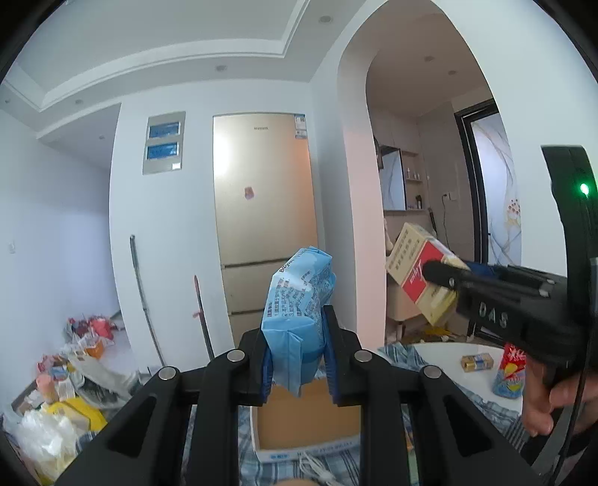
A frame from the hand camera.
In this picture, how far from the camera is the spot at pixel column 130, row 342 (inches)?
54.9 in
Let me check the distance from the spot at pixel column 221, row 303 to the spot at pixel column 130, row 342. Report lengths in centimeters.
90.0 cm
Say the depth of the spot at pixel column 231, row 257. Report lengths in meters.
1.113 m
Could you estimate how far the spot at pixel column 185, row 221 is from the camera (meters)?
1.496 m
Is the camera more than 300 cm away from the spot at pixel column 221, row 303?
nope
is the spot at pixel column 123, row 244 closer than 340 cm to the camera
yep
